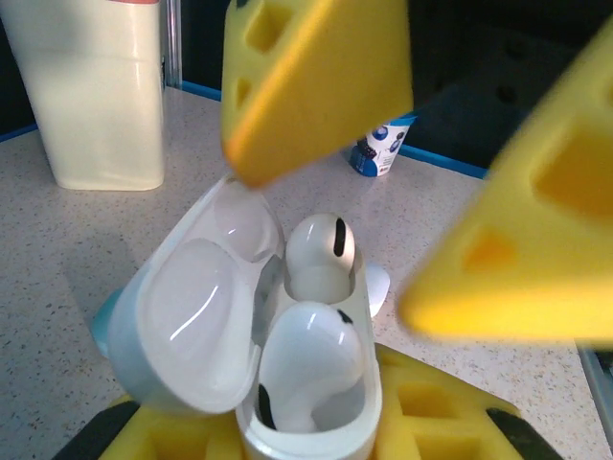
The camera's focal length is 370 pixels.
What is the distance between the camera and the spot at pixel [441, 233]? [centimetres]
That's 47.7 cm.
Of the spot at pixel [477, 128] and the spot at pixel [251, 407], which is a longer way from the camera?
My answer is the spot at pixel [477, 128].
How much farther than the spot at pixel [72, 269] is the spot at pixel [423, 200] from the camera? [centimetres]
by 20.6 cm
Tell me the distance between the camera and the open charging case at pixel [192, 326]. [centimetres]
It's roughly 5.3 cm from the lens.
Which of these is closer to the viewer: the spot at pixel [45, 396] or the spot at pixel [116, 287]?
It's the spot at pixel [45, 396].
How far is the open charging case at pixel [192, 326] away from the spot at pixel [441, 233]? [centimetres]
I'd say 46.5 cm.
